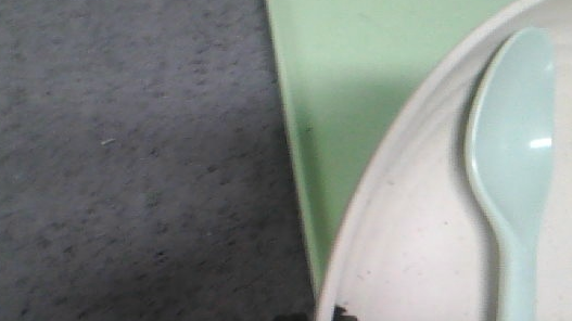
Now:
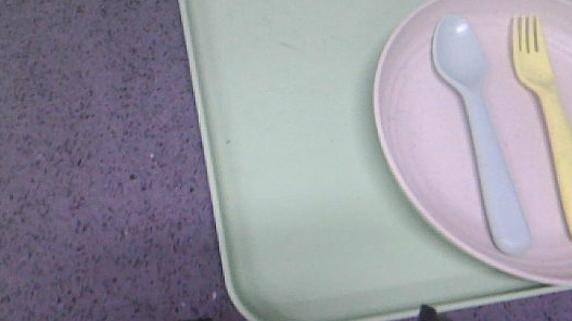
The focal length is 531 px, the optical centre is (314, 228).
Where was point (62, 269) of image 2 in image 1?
[147, 272]
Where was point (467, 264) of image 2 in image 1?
hidden
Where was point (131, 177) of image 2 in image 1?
[209, 169]
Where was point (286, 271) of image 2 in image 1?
hidden
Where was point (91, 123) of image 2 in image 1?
[161, 106]
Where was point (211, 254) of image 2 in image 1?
[295, 254]
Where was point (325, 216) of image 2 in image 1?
hidden
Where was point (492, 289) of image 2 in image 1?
hidden
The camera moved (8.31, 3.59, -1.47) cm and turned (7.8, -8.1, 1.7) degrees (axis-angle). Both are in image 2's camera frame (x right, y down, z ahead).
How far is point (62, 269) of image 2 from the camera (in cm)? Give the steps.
Same point in image 1: (147, 272)
Lens distortion: small
Corrected for the turn = (147, 272) rotated by (-7.8, 8.1, -1.7) degrees = (226, 347)
Parallax in x = 226 - 62 = 164 px
Pixels from centre = 226 - 314 = -88 px
Depth = (focal length × move right - pixels from centre × move ahead) / parallax = (531 × 8.31 - (-88) × (-1.47)) / 164 = (4412.61 - 129.36) / 164 = 4283.25 / 164 = 26.1 cm
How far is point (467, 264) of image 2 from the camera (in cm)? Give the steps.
Same point in image 1: hidden, so can't triangulate
Depth by eye ≈ 29.9 cm
